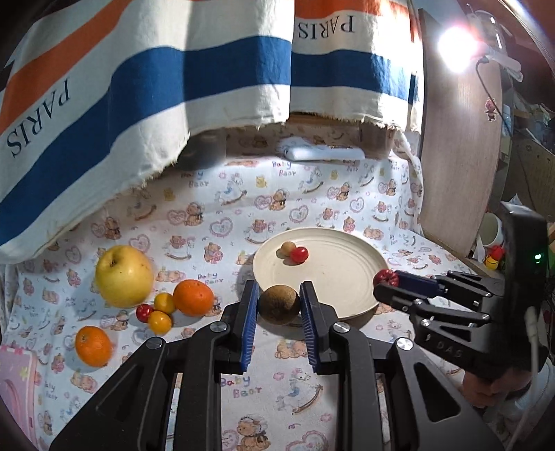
- distance from camera to the surface at (402, 284)?
- Roughly 17.9cm.
- distance from camera to the surface at (221, 322)?
- Roughly 8.0cm.
- distance from camera to the surface at (318, 271)?
- Roughly 30.4cm.
- distance from camera to the surface at (247, 50)?
- Roughly 16.7cm.
- distance from camera to the surface at (141, 143)?
- Roughly 13.7cm.
- distance from camera to the surface at (94, 224)?
- Roughly 22.8cm.
- In this picture, how far from the camera is the surface at (212, 215)?
- I'd estimate 30.2cm.
- Let me check the distance from the surface at (318, 271) to the surface at (141, 143).
- The distance is about 27.2cm.
